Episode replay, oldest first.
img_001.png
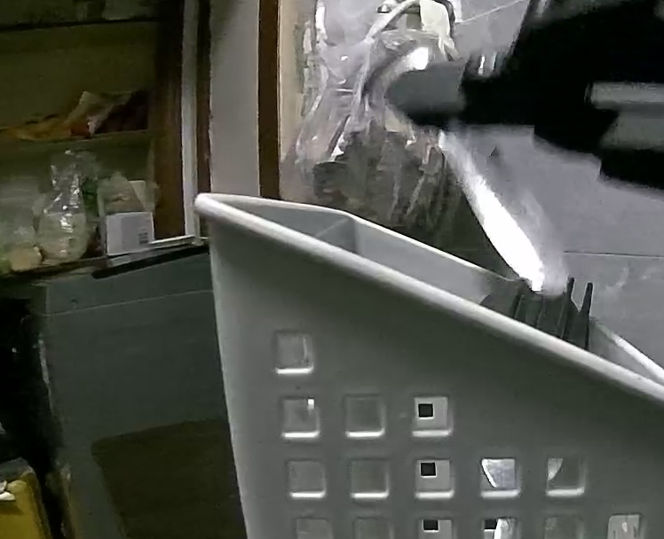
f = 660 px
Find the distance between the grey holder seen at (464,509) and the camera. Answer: 0.10 meters
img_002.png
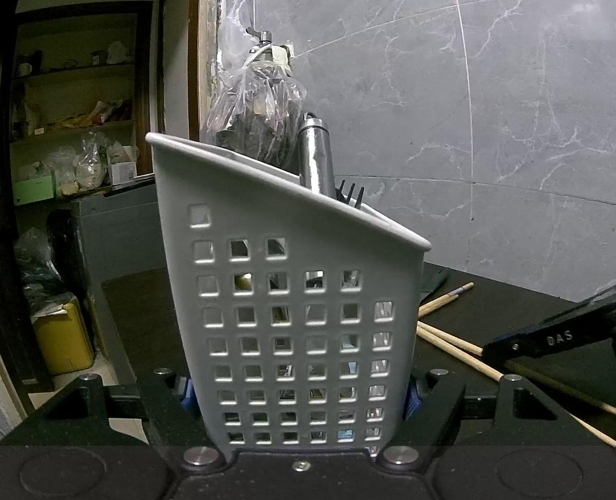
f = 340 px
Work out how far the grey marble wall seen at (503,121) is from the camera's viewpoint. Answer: 0.41 meters
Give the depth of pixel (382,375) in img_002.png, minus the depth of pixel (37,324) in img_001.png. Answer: -1.18 meters
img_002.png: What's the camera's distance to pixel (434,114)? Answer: 0.50 meters
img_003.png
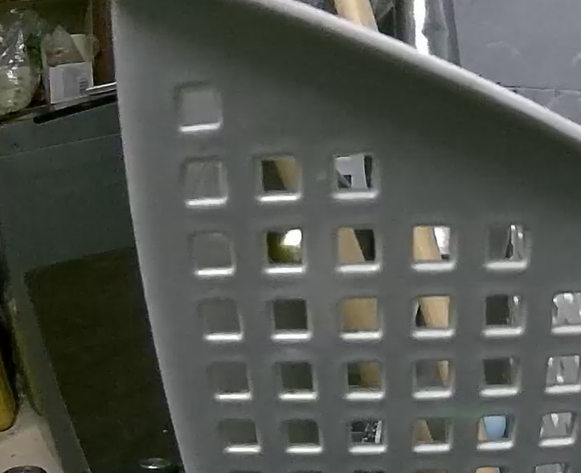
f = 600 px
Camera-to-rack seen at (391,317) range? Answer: 0.08 meters
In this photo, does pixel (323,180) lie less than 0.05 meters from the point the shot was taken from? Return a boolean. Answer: false
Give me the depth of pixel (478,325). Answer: 0.08 meters
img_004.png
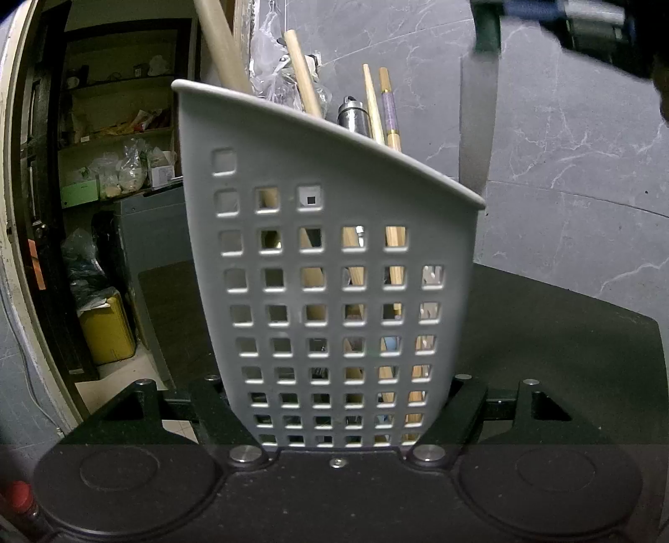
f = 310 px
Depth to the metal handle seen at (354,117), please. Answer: 0.17 meters
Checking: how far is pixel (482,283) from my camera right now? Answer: 0.41 meters
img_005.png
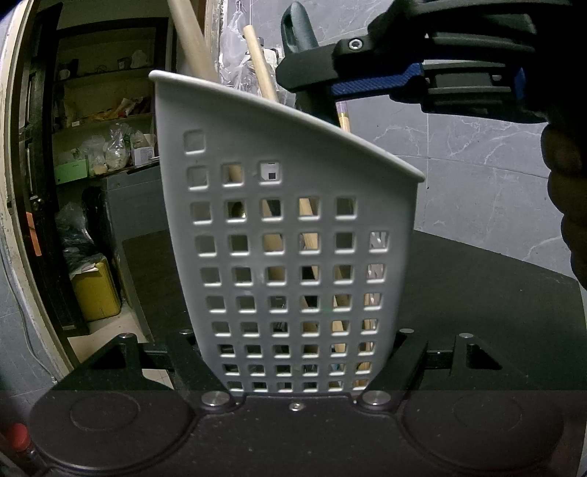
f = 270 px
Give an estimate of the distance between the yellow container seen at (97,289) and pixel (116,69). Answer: 1.52 meters
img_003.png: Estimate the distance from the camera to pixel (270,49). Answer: 0.07 meters
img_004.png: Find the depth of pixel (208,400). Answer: 0.08 meters
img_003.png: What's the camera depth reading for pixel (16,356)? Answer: 1.51 meters
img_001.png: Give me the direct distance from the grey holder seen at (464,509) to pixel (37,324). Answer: 1.33 meters
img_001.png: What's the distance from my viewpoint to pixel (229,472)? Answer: 0.48 meters
